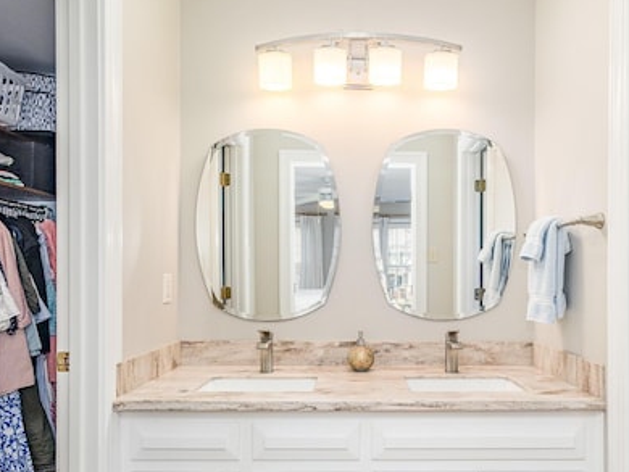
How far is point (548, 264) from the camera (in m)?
2.156
